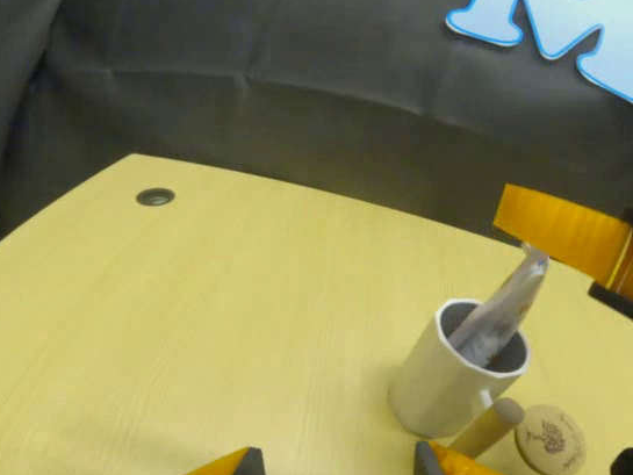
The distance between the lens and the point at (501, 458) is 9.2 inches.
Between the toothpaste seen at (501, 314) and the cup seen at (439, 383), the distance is 2.9 inches.
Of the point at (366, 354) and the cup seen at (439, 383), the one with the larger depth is the point at (366, 354).
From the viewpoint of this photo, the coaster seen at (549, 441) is 9.7 inches away.
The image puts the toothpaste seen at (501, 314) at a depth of 9.4 inches.
